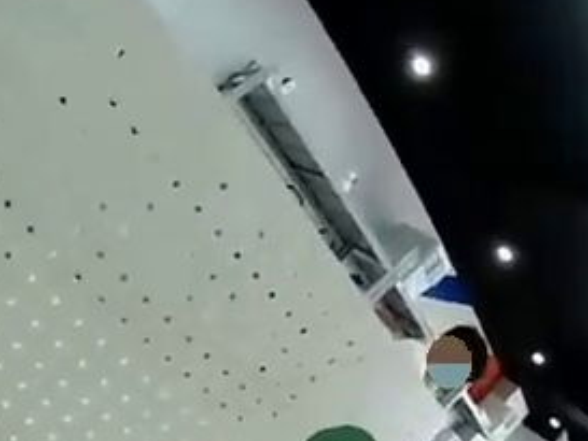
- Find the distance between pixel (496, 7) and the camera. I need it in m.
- roughly 2.169 meters
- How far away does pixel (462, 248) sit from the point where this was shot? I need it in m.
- roughly 3.898 meters
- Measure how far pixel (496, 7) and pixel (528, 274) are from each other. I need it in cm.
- roughly 229.4 centimeters
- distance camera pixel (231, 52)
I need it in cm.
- roughly 267.9 centimeters
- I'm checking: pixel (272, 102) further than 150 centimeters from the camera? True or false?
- true
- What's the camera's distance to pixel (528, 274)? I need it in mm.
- roughly 3480 millimeters
